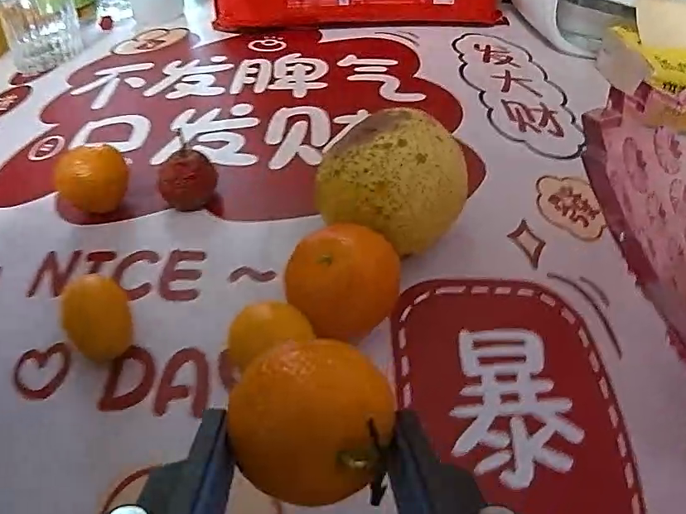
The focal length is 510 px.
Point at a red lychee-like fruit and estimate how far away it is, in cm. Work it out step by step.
Position in the image: (186, 181)
Opposite edges: (166, 202), (210, 161)
Size in pixels = sqrt((210 - 166)^2 + (202 - 161)^2) = 60 px
Real size: about 3.1 cm
Distance from the camera = focal length * real size / size in pixels = 510 * 3.1 / 60 = 26.4 cm
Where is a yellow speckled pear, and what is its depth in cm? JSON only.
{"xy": [392, 181], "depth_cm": 19.6}
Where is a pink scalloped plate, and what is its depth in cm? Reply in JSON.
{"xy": [665, 185], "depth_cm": 22.7}
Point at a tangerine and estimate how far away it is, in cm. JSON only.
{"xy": [91, 179], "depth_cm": 23.8}
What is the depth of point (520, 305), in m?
0.22
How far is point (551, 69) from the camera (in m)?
0.39
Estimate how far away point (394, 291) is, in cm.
19.1
